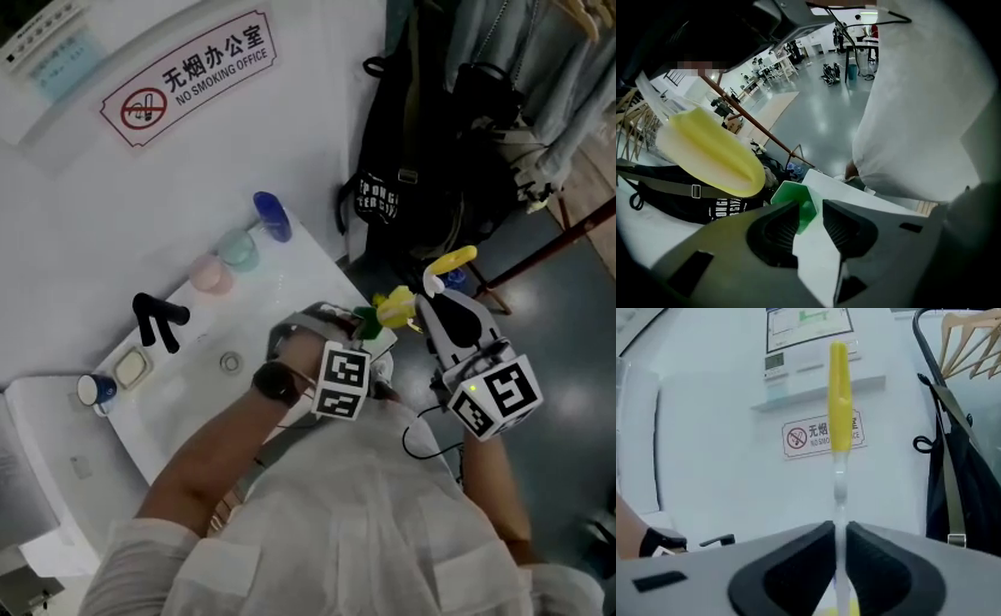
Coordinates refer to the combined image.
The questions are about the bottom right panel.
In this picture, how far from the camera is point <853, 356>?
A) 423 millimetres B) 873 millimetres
A)
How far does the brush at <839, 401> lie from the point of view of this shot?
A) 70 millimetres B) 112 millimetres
B)
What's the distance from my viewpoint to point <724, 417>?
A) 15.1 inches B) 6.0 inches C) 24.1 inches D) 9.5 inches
C)
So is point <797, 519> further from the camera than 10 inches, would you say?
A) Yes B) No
A)
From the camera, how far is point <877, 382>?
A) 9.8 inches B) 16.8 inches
B)
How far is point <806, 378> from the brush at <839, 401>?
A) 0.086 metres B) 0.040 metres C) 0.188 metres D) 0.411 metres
D)
